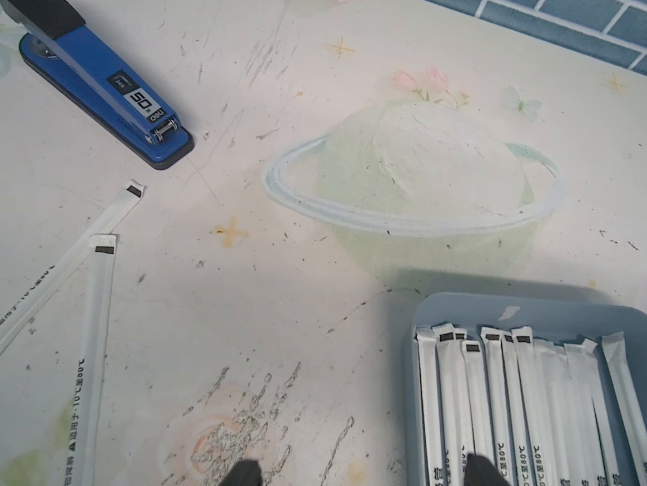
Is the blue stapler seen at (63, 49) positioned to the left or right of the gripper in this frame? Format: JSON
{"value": "left"}

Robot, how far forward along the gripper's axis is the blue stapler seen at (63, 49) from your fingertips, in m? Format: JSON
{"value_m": 0.214}

